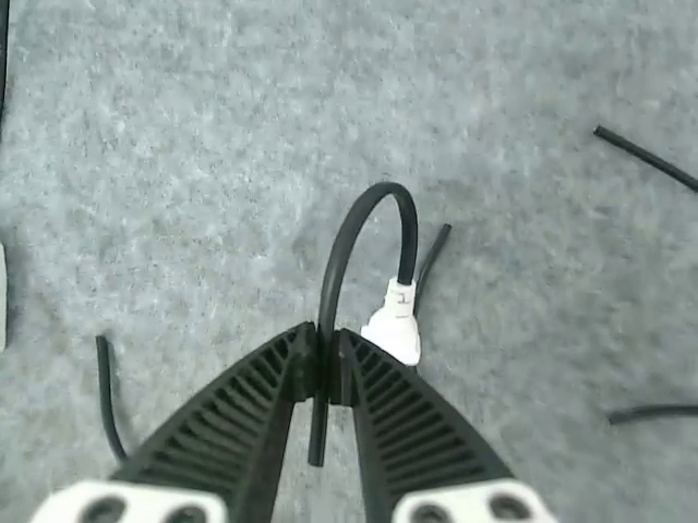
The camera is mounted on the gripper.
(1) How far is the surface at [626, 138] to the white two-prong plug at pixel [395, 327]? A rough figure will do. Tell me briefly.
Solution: Straight line: 12 cm.
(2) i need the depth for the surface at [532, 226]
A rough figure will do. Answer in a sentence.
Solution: I'd estimate 21 cm.
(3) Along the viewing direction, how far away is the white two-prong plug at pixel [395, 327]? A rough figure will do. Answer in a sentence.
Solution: It's roughly 20 cm from the lens.
